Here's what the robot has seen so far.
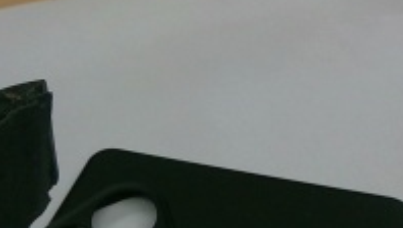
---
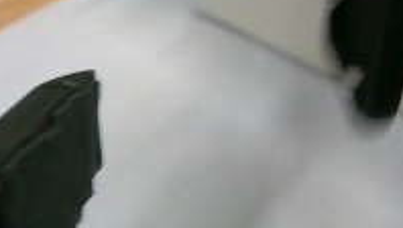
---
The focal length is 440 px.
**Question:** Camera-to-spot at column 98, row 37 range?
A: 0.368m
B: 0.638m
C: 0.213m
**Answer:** A

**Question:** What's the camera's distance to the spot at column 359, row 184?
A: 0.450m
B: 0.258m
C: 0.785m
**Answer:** B

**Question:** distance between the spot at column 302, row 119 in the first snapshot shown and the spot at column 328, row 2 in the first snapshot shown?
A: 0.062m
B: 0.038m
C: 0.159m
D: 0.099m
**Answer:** C

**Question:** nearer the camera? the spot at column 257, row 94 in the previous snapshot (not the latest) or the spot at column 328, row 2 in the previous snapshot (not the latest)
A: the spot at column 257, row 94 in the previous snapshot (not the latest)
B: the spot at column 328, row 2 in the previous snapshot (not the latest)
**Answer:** A

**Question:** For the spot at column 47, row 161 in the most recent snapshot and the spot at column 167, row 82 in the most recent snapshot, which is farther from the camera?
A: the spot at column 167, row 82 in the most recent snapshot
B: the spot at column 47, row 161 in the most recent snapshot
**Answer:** A

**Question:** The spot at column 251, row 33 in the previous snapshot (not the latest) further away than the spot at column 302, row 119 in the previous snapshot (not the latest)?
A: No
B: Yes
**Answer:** B

